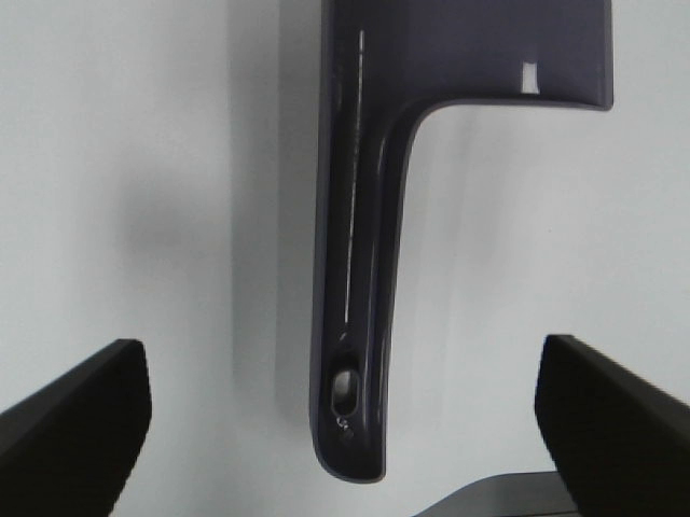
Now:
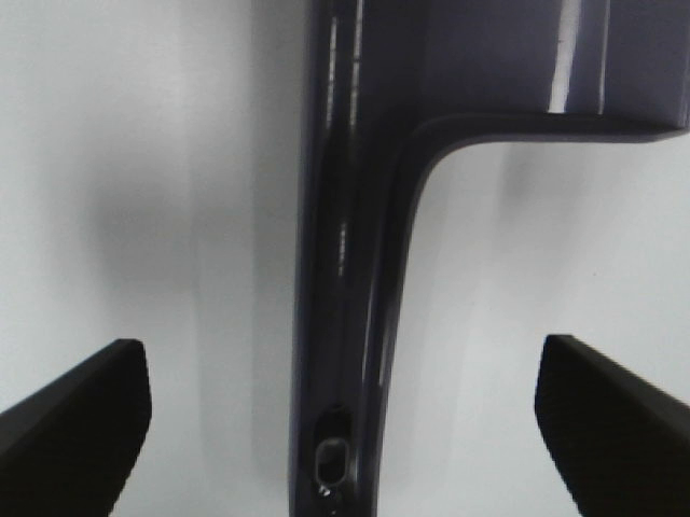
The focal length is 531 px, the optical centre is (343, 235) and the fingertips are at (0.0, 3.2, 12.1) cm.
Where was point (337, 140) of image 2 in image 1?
[346, 115]
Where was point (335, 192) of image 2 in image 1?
[343, 159]
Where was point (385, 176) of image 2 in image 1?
[383, 147]
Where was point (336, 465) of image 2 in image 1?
[348, 398]
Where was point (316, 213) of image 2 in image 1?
[327, 177]
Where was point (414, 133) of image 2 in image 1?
[401, 109]
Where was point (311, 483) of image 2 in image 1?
[327, 414]
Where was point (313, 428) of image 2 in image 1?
[327, 363]
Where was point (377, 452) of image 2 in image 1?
[381, 390]
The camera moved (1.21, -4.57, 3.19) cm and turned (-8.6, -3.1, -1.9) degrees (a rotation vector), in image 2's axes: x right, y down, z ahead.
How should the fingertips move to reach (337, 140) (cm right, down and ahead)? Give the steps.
Same point in image 1: (346, 115)
Lens distortion: small
With the camera's turn undone = (346, 115) rotated by (8.6, 3.1, 1.9) degrees = (381, 28)
Parallax in y = 28 − 140 = -112 px
Pixels from centre = 28 − 235 = -207 px
Depth = (focal length × move down − pixels from centre × move ahead) / parallax = (531 × (-4.57) − (-207) × 3.19) / (-112) = (-2426.67 − (-660.33)) / (-112) = -1766.34 / (-112) = 15.8 cm
Right of the camera = (x − centre x) × depth / focal length = (337 − 343) × 15.8 / 531 = -0.2 cm
Down from the camera = (y − centre y) × depth / focal length = (140 − 235) × 15.8 / 531 = -2.8 cm
From the fingertips = (right, down, depth) − fingertips = (-0.2, -2.8, 15.8) − (0.0, 3.2, 12.1) = (-0.2, -6.0, 3.7) cm
Would the fingertips close on that exact spot? no
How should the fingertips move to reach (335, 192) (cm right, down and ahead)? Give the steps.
Same point in image 1: (343, 159)
Lens distortion: small
With the camera's turn undone = (343, 159) rotated by (8.6, 3.1, 1.9) degrees = (376, 76)
Parallax in y = 76 − 192 = -116 px
Pixels from centre = 76 − 235 = -159 px
Depth = (focal length × move down − pixels from centre × move ahead) / parallax = (531 × (-4.57) − (-159) × 3.19) / (-116) = (-2426.67 − (-507.21)) / (-116) = -1919.46 / (-116) = 16.5 cm
Right of the camera = (x − centre x) × depth / focal length = (335 − 343) × 16.5 / 531 = -0.2 cm
Down from the camera = (y − centre y) × depth / focal length = (192 − 235) × 16.5 / 531 = -1.3 cm
From the fingertips = (right, down, depth) − fingertips = (-0.2, -1.3, 16.5) − (0.0, 3.2, 12.1) = (-0.2, -4.5, 4.4) cm
Would the fingertips close on that exact spot? no
